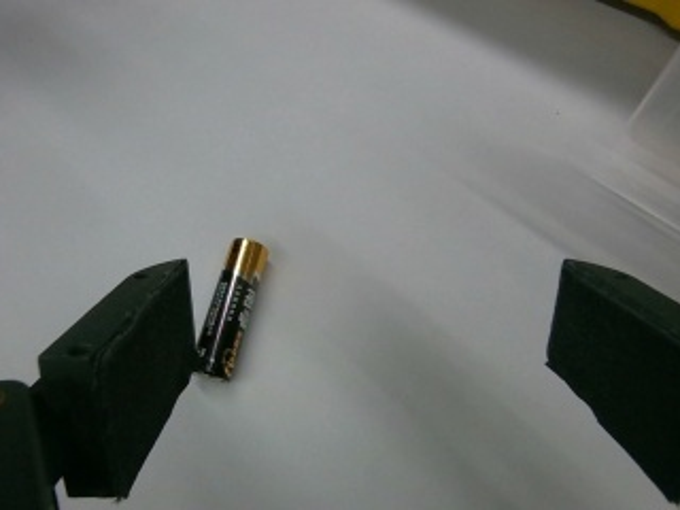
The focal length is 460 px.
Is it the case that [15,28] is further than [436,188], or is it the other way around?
[15,28]

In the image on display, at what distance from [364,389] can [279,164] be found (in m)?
0.099

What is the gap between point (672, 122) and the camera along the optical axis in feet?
0.612

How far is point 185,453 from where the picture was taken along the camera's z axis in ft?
0.480

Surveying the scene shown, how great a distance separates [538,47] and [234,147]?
0.145 meters

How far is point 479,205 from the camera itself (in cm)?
17.8

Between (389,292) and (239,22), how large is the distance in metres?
0.168

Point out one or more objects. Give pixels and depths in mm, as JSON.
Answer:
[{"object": "battery", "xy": [234, 309], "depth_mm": 159}]

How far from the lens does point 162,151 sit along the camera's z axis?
20.3 centimetres

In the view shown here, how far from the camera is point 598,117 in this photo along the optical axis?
0.191 metres

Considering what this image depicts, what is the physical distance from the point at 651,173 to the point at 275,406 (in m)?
0.164

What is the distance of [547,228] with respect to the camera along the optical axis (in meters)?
0.171

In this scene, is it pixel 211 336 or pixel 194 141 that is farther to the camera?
pixel 194 141

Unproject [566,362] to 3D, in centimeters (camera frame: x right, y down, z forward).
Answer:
(4.6, 2.2, 9.5)

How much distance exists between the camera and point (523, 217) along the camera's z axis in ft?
0.570

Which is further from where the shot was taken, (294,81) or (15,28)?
(15,28)

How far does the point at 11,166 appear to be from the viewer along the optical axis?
0.680 ft

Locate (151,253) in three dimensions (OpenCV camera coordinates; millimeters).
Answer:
(-74, 0, 180)
